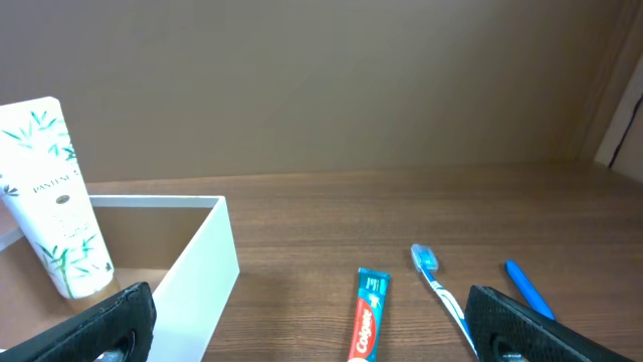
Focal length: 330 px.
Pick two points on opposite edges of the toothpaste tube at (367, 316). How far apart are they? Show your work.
Actual size ≈ 2.4 cm
Endpoints: (355, 315), (381, 318)
Apparent size = sqrt((381 - 355)^2 + (318 - 315)^2) = 26 px
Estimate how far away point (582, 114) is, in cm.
59.5
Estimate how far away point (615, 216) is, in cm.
45.4
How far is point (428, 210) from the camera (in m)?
0.49
